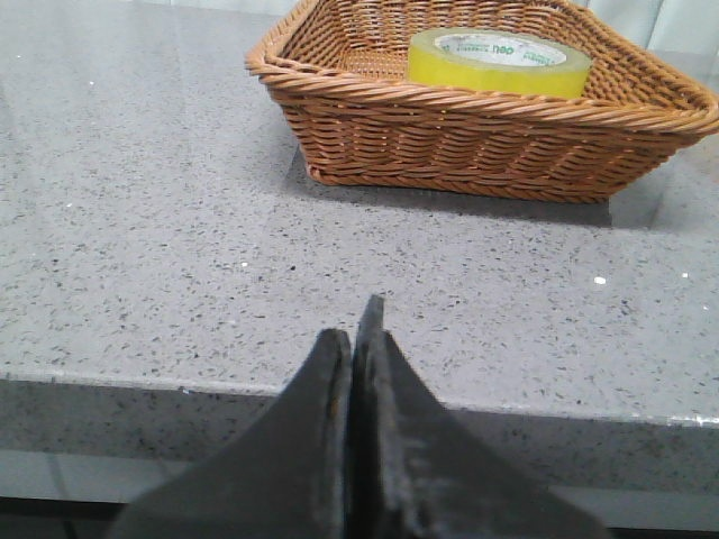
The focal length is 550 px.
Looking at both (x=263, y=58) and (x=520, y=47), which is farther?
(x=520, y=47)

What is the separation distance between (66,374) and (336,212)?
0.146 metres

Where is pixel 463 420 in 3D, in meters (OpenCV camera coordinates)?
(0.034, 0.058, 0.182)

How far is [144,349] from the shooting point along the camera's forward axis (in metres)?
0.192

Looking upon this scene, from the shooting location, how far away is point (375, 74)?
48.4cm

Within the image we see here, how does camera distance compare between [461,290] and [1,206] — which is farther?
[1,206]

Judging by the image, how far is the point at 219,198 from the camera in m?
0.288

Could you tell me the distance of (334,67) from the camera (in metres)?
0.455

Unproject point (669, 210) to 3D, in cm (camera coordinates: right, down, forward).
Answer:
(17.6, -1.9, 31.7)

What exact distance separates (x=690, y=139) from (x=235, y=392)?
0.233 meters

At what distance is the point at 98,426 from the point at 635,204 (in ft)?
0.959

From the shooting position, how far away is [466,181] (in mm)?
301

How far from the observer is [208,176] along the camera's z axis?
0.309 metres

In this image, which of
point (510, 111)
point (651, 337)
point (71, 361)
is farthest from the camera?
point (510, 111)

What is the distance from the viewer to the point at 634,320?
0.228 m

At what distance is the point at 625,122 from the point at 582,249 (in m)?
0.062

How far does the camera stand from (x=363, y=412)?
91mm

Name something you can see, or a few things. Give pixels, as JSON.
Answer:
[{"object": "tape", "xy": [499, 61]}]
